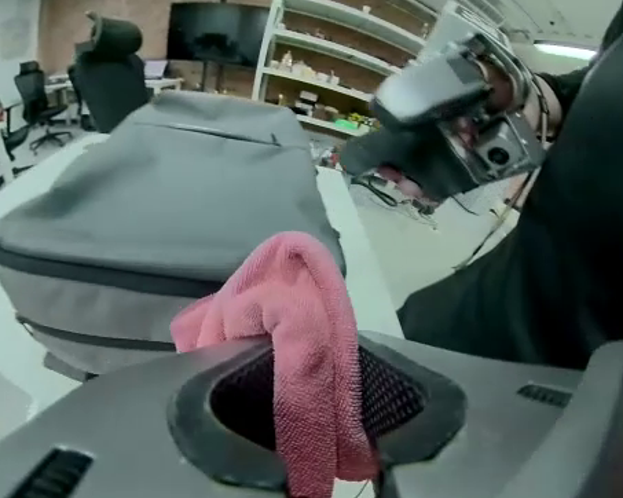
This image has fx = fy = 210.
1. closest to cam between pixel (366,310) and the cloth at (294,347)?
cloth at (294,347)
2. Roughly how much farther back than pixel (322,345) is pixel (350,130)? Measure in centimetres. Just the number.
212.9
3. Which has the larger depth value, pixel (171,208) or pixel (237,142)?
pixel (237,142)
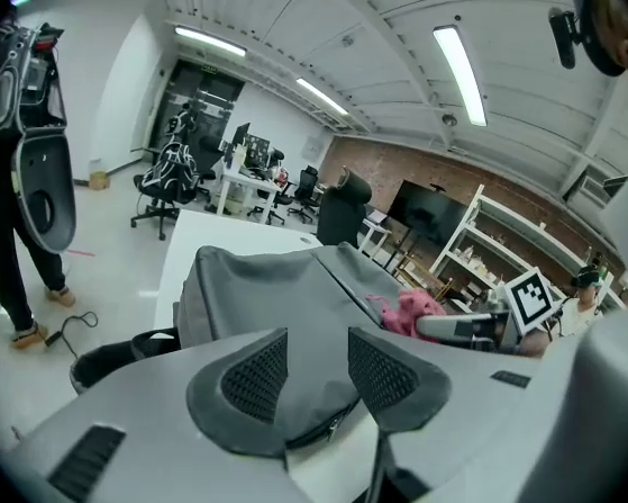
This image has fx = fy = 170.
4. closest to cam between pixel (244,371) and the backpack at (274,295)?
pixel (244,371)
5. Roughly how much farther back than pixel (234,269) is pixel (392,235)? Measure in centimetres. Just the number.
284.0
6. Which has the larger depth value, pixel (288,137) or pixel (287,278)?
pixel (288,137)
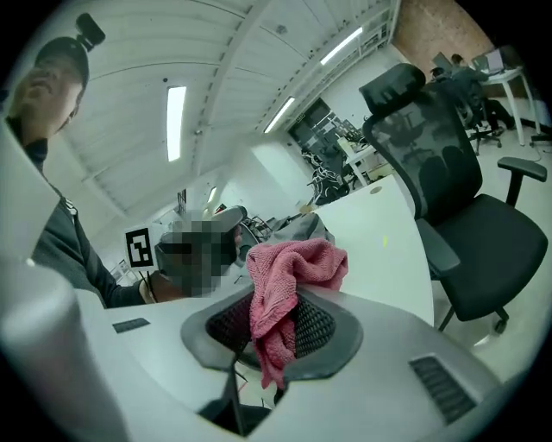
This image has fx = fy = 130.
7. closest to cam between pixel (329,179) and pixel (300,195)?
pixel (329,179)
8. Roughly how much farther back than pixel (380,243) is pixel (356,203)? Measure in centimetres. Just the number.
24.6
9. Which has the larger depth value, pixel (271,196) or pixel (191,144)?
pixel (271,196)
